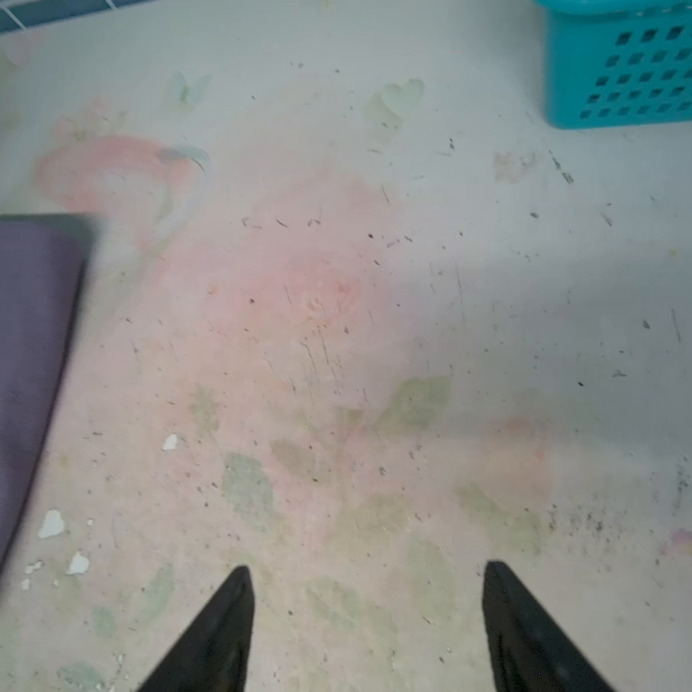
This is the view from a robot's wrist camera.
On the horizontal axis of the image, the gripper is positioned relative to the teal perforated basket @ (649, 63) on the left.
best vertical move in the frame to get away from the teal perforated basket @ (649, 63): down
